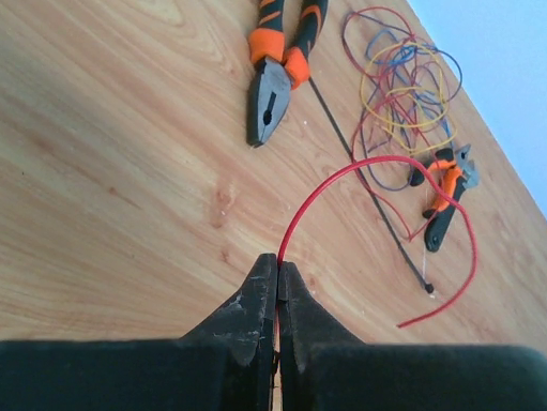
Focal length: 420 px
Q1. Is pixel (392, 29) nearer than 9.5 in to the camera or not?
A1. No

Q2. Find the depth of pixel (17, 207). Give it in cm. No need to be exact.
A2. 18

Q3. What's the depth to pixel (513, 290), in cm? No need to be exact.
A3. 58

